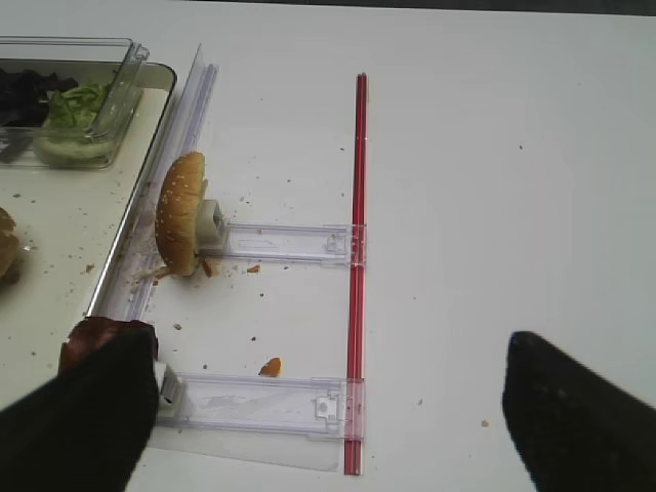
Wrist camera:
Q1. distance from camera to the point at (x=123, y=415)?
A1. ~103 mm

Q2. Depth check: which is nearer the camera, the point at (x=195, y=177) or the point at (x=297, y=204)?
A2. The point at (x=195, y=177)

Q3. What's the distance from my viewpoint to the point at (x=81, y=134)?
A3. ~435 mm

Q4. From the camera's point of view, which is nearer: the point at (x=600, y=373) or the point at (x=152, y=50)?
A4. The point at (x=600, y=373)

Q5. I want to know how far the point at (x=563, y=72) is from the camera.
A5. ~554 mm

